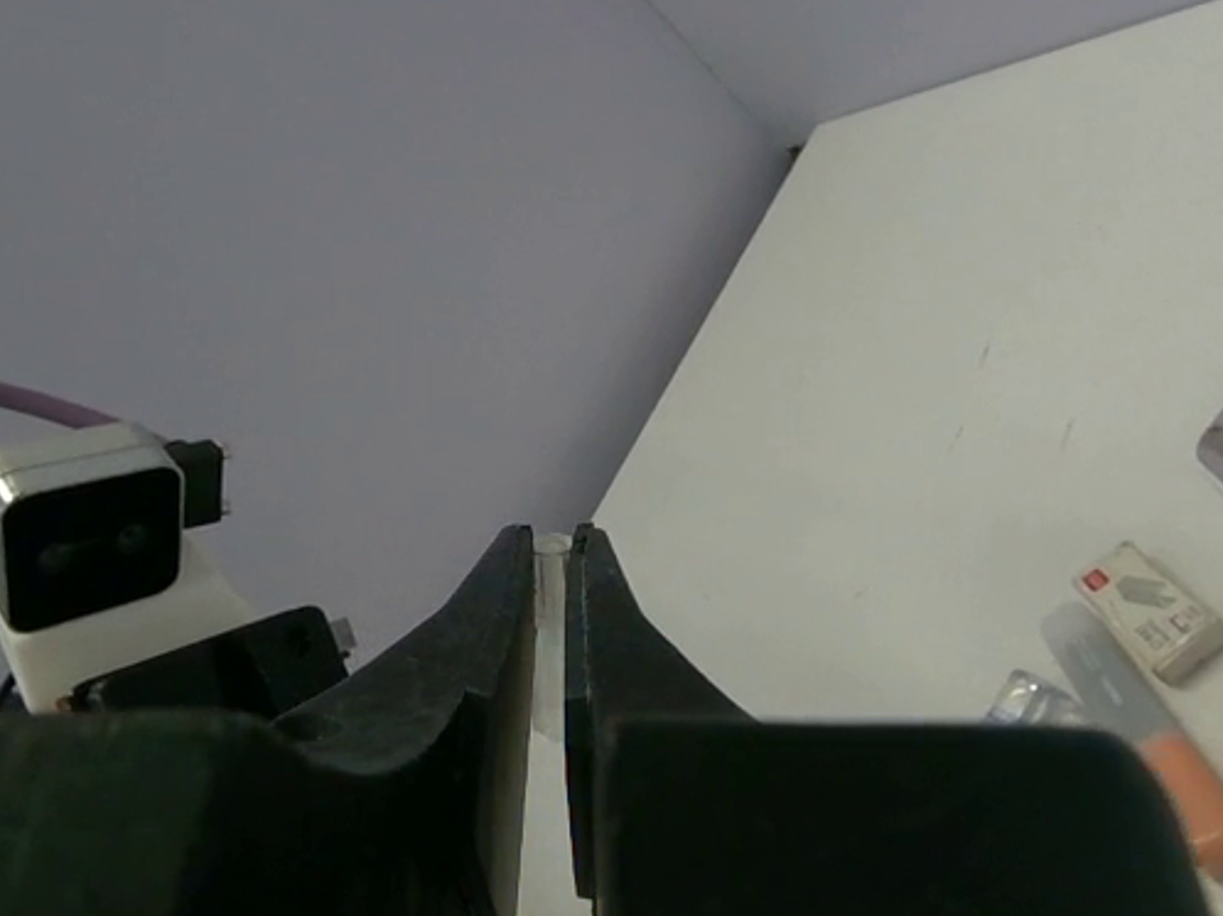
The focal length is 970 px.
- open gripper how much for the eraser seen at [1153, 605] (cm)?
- 3 cm
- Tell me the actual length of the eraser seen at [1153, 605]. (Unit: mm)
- 54 mm
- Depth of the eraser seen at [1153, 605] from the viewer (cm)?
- 38 cm
